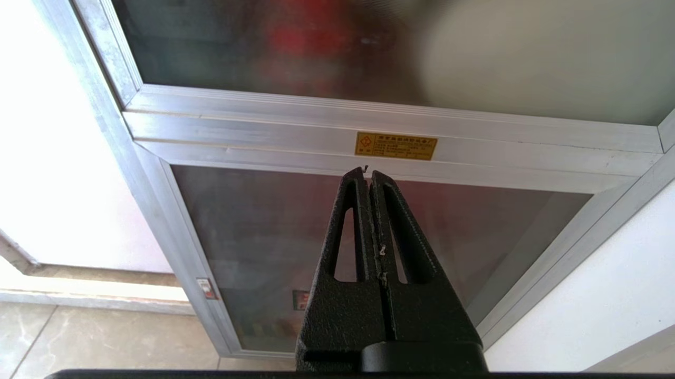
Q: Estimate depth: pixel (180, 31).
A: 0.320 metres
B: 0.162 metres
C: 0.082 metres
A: A
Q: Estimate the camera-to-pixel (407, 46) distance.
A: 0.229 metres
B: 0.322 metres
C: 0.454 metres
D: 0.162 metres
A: B
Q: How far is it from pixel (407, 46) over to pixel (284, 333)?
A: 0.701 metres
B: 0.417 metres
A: A
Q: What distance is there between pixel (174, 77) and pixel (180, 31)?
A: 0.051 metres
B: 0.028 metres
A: A
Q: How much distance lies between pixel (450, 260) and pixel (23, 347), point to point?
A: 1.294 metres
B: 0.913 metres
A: A
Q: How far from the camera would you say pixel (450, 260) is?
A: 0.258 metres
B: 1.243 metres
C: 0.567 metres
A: C
